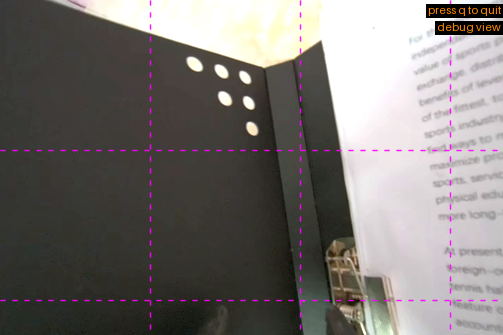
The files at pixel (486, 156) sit 101 millimetres from the gripper's fingertips.
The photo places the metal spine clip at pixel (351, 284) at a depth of 122 millimetres.
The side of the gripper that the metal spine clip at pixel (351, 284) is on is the right.
